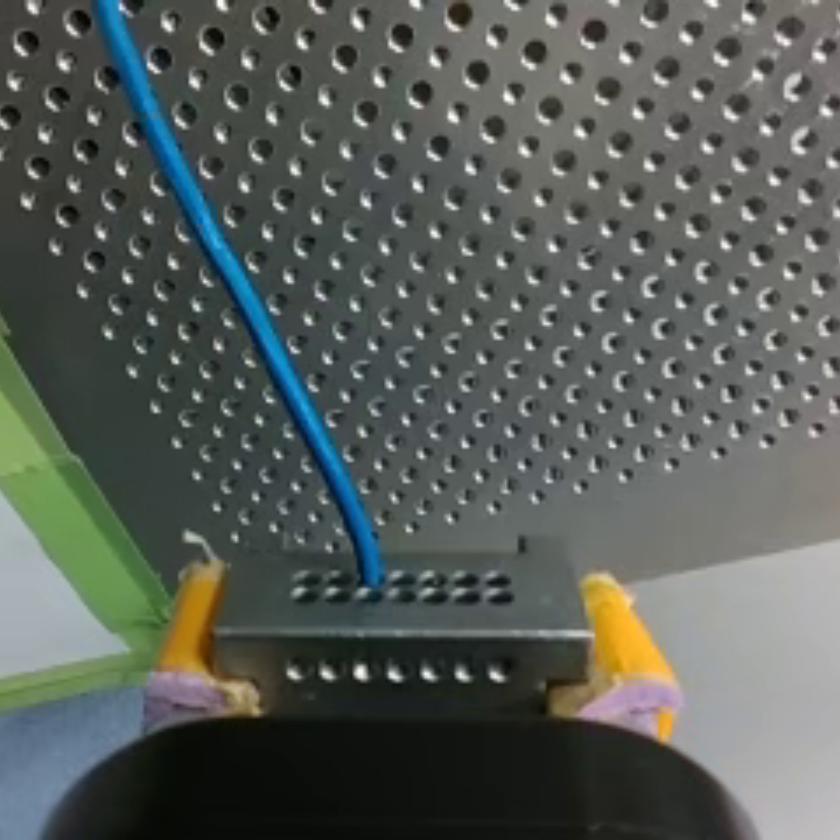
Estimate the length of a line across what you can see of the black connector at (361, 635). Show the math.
Real span ≈ 4.0 cm
Endpoints: (214, 643), (585, 624)
Span in the image = √((585 - 214)² + (643 - 624)²) = 371 px
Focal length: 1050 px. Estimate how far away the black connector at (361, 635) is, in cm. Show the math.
Distance = focal length × real span / span in the image = 1050 × 4.0 / 371 = 11.3 cm
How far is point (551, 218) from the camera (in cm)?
39.1
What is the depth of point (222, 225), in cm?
39.7
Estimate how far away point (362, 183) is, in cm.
38.5
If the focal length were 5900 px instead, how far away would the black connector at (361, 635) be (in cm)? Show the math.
Distance = focal length × real span / span in the image = 5900 × 4.0 / 371 = 63.6 cm
